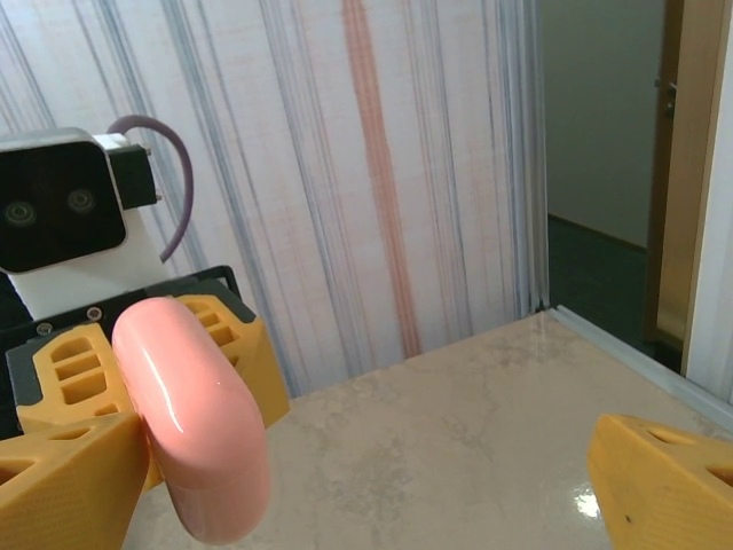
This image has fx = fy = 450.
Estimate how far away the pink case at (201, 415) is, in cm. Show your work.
Physical size: about 2.1 cm
Opposite edges: (148, 437), (251, 395)
Size in the image = sqrt((251 - 148)^2 + (437 - 395)^2) = 111 px
Depth = focal length * physical size / size in the image = 450 * 2.1 / 111 = 8.5 cm
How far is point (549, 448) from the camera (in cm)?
52.7
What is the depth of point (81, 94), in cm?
55.5
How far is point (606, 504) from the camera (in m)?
0.088
